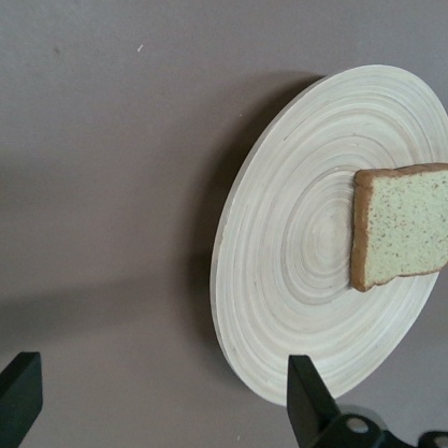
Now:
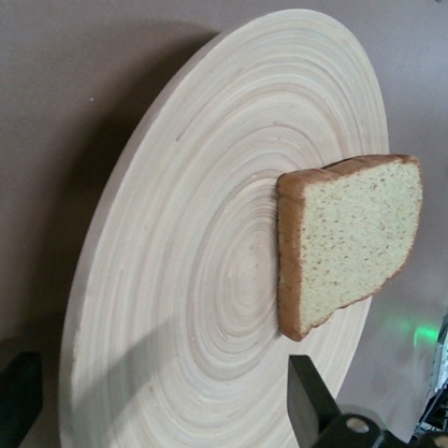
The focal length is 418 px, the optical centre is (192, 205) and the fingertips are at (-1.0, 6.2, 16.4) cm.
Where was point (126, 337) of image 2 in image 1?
[245, 246]
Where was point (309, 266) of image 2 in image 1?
[375, 237]
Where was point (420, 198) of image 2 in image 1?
out of view
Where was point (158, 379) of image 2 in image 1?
[260, 281]
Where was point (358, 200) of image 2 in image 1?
[420, 194]
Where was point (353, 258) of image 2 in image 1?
[414, 239]
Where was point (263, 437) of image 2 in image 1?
[328, 355]
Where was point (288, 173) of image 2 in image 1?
[364, 169]
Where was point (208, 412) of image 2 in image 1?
[289, 318]
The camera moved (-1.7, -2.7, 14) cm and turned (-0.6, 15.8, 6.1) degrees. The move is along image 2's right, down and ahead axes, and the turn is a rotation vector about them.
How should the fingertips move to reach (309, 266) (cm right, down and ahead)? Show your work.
Same point in image 1: (375, 237)
Lens distortion: small
Without the rotation = (375, 237) rotated by (0.6, -15.8, -6.1) degrees = (252, 218)
Shift in x = 252 − 309 = -57 px
Pixels from centre = 252 − 192 = 60 px
Depth = (focal length × move right − pixels from centre × move ahead) / shift = (418 × (-1.7) − 60 × 14) / (-57) = (-710.6 − 840) / (-57) = -1550.6 / (-57) = 27.2 cm
Right of the camera = (x − centre x) × depth / focal length = (309 − 192) × 27.2 / 418 = 7.6 cm
Down from the camera = (y − centre y) × depth / focal length = (266 − 205) × 27.2 / 418 = 4.0 cm
Offset = (right, down, depth) − fingertips = (7.6, 4.0, 27.2) − (-1.0, 6.2, 16.4) = (8.6, -2.2, 10.8) cm
Between the fingers? no
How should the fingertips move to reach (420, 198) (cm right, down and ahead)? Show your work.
Same point in image 1: out of view, so can't triangulate
Estimated depth ≈ 32.7 cm
Right of the camera ≈ 18.0 cm
Down from the camera ≈ -0.6 cm
Offset = (right, down, depth) − fingertips = (18.0, -0.6, 32.7) − (-1.0, 6.2, 16.4) = (19.0, -6.8, 16.3) cm
Between the fingers? no
